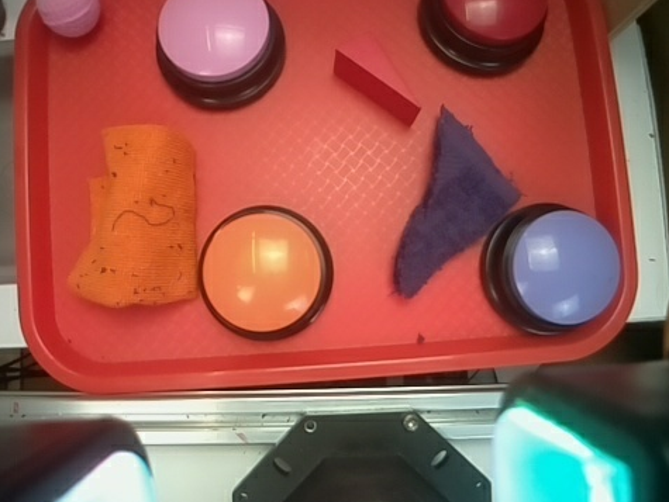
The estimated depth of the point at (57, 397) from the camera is 279 millimeters.
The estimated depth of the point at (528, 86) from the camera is 321 millimeters.
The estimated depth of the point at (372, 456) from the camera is 253 millimeters.
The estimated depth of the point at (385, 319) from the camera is 299 millimeters.
